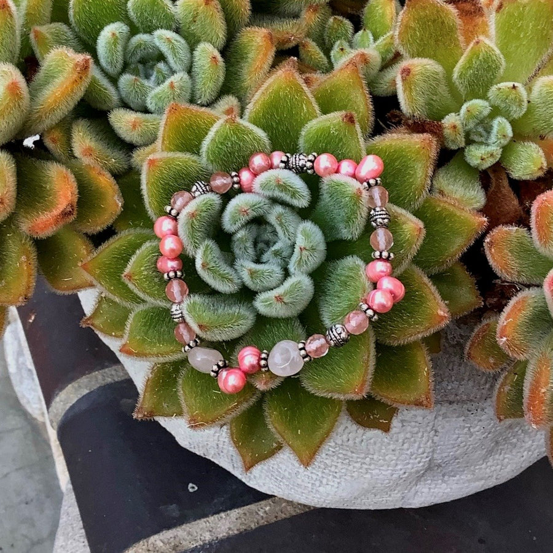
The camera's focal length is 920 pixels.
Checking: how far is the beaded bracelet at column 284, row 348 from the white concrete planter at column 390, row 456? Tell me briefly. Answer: Roughly 7.3 centimeters in a straight line.
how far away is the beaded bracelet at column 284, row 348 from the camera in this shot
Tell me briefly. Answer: 24.2 centimeters.
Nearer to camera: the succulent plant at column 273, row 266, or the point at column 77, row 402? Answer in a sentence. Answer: Pretty sure it's the succulent plant at column 273, row 266.
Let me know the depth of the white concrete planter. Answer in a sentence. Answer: That's 29.3 centimeters.
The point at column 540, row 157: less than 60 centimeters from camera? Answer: Yes
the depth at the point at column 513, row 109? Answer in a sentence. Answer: That's 26.0 centimeters.
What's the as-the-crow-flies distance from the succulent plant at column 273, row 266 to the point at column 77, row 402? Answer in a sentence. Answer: It's about 16.4 centimeters.
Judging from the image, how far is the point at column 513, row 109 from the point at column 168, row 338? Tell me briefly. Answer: Somewhere around 11.7 centimeters.
